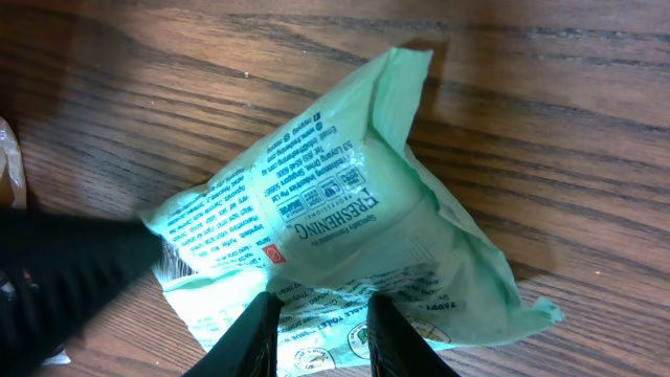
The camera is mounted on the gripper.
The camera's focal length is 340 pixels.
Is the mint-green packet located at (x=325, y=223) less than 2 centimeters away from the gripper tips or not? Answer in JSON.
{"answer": false}
